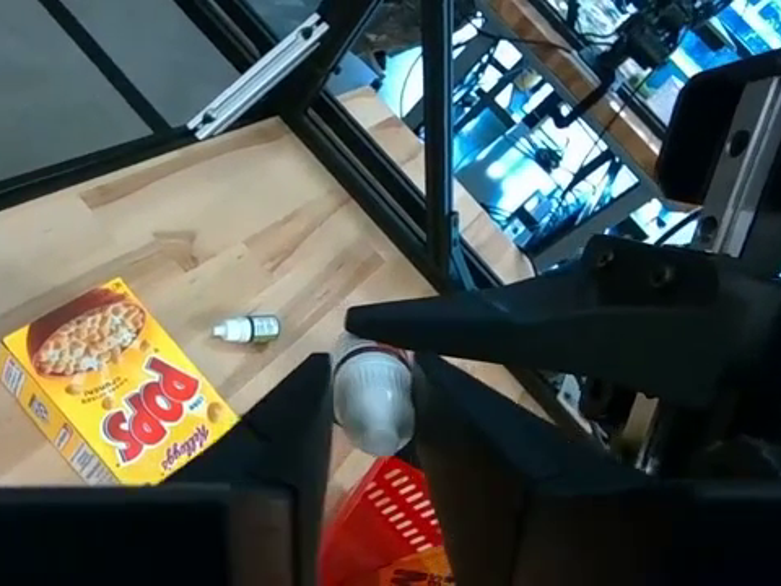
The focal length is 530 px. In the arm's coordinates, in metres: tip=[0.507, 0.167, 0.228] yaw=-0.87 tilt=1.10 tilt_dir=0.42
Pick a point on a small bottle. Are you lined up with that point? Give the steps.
Small bottle: pixel (371, 376)
Where the gripper would land if lowered straight down: (135, 573)
Offset right in the image ~ -0.002 m
Offset up in the image ~ 0.001 m
Image right, in the arm's axes = (cos(yaw), sin(yaw)) = (cos(-0.87), sin(-0.87)) = (0.645, -0.764)
Image up, in the arm's axes = (-sin(yaw), cos(yaw)) = (0.764, 0.645)
Move = offset right * image right + offset up * image up = -0.002 * (0.645, -0.764) + 0.001 * (0.764, 0.645) = (-0.001, 0.002) m
New position = tip + move = (0.507, 0.167) + (-0.001, 0.002) = (0.506, 0.169) m
Length of the move = sqrt((-0.001)**2 + 0.002**2) = 0.002 m
Lined up (within 0.02 m)? 0.002 < 0.02, so yes
